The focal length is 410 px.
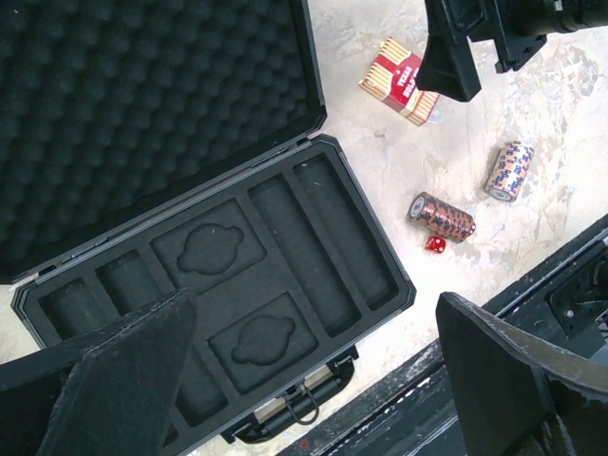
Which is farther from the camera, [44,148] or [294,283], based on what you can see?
[294,283]

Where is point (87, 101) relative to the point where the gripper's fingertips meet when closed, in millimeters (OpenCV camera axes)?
(-169, -122, 177)

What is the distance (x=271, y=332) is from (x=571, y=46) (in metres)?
0.575

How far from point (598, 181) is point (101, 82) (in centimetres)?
62.8

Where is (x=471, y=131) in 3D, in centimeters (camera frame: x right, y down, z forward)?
(22.1, -12.7, 52.2)

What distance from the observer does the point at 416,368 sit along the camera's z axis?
49.7 cm

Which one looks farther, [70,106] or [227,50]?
[227,50]

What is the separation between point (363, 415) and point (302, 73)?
1.282ft

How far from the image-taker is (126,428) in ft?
0.329

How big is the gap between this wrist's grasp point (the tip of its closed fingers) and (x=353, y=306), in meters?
0.297

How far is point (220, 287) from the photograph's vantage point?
0.403m

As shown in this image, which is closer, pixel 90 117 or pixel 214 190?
pixel 90 117

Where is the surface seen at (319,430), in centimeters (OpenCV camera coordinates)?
(1.9, 23.6, 47.4)

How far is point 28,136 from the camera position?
1.058ft

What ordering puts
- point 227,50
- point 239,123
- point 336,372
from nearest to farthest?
point 227,50 < point 239,123 < point 336,372

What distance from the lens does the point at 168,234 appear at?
0.408 m

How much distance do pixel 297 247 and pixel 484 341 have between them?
0.345 metres

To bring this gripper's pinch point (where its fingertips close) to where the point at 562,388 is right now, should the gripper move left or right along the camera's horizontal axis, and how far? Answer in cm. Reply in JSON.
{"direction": "right", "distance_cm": 3.9}

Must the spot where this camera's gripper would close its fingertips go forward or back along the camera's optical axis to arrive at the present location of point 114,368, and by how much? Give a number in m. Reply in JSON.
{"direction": "back", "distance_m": 0.053}

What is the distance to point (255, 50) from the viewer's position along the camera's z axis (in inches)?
14.25

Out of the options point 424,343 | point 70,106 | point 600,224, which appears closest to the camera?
point 70,106

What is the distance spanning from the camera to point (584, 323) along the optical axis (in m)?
0.534

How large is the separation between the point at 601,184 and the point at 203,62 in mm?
564

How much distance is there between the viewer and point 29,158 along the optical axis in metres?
0.333

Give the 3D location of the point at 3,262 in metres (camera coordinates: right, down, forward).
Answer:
(-0.256, 0.030, 0.369)

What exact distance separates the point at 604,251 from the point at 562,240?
6.8 cm

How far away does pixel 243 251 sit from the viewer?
16.51 inches
